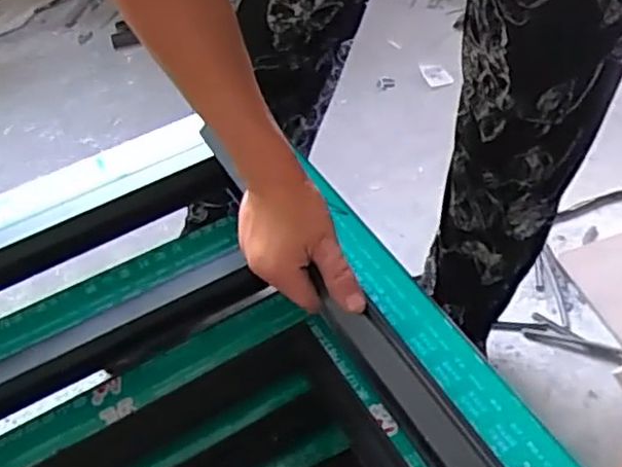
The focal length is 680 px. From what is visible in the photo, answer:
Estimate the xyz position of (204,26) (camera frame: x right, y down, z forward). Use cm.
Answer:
(-7.6, -14.8, 47.2)

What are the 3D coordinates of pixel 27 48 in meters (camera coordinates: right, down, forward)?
(-0.636, -0.412, 1.450)

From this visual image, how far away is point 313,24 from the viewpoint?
66.4 cm

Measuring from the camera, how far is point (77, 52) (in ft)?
4.759

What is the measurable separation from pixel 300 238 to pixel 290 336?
0.895 ft

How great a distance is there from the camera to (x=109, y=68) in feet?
4.637

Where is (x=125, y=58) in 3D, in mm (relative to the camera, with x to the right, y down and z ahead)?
(-397, -375, 1408)

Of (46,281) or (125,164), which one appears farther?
(125,164)

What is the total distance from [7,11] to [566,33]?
132.8 cm

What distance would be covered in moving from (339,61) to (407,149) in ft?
1.511

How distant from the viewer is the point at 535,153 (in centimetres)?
66.9

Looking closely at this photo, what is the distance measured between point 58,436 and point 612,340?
746mm

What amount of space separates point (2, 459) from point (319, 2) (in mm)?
514

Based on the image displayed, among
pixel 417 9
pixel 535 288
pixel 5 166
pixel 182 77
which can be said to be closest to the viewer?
pixel 182 77

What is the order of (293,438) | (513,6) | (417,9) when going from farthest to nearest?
(417,9) → (293,438) → (513,6)

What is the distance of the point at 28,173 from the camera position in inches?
47.13

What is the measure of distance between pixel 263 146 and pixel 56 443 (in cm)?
34.8

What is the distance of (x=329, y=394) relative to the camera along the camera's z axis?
29.46 inches

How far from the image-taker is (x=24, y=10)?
153.8 centimetres

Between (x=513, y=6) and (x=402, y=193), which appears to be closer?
(x=513, y=6)

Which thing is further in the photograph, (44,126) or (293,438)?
(44,126)

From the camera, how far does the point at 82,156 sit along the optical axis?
123.8cm

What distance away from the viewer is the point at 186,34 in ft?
1.530
